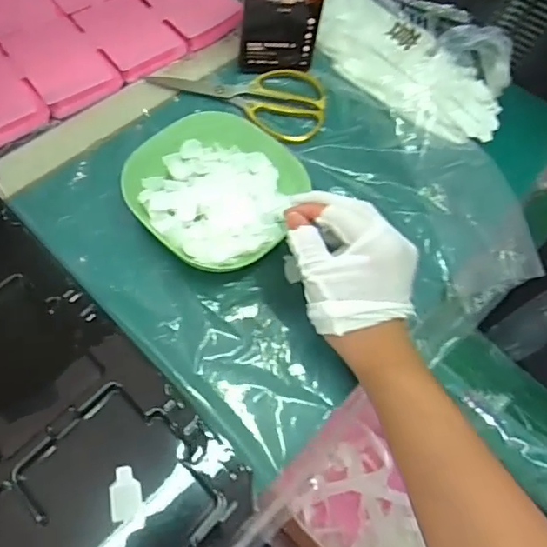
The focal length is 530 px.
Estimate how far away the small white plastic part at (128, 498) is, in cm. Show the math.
Endpoints: (124, 465), (128, 522)
Real size ≈ 3.5 cm
Apparent size = √((128 − 124)² + (522 − 465)²) = 57 px
Distance = focal length × real size ÷ apparent size = 530 × 3.5 ÷ 57 = 32.5 cm
